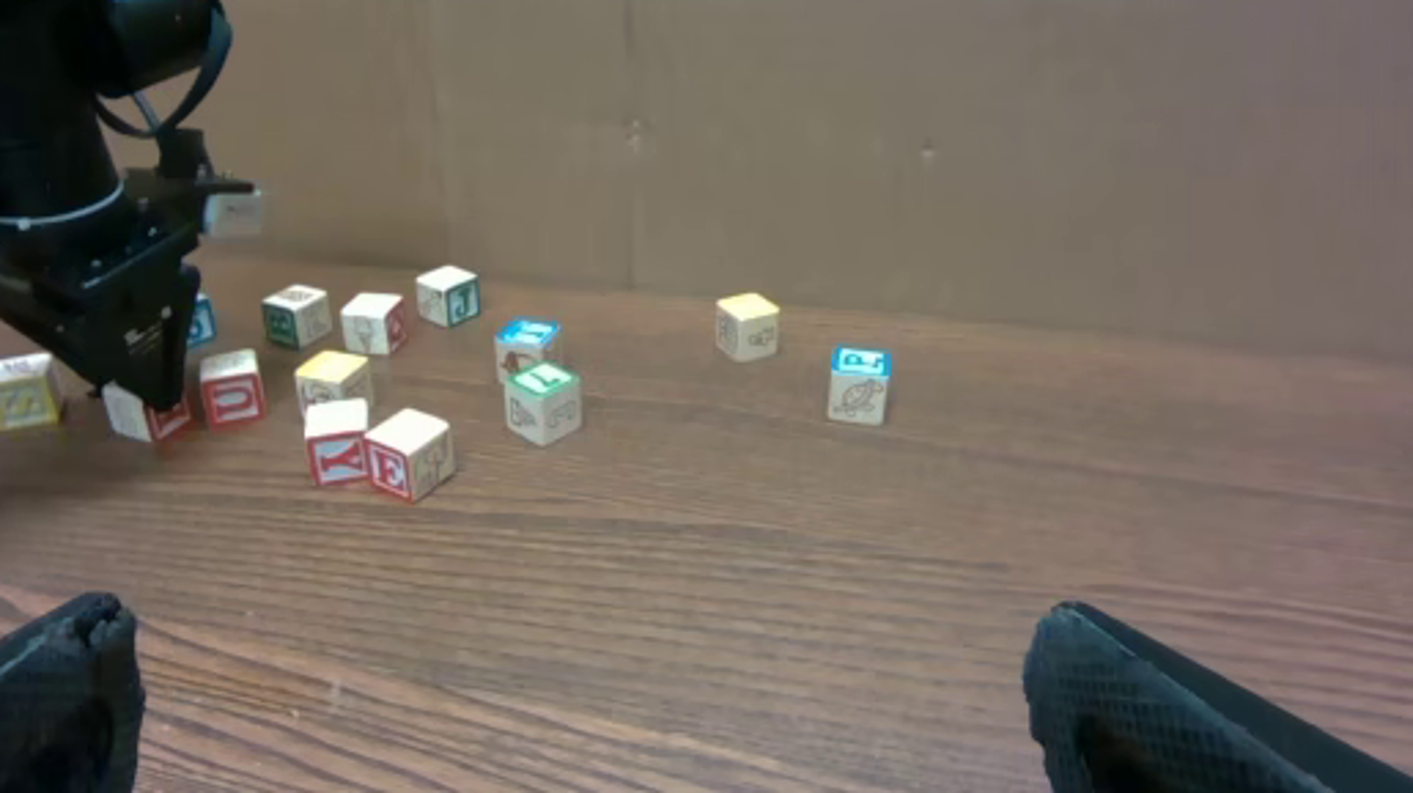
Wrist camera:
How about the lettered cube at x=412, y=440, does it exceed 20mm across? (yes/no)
Yes
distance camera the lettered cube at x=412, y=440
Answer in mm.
Around 421mm
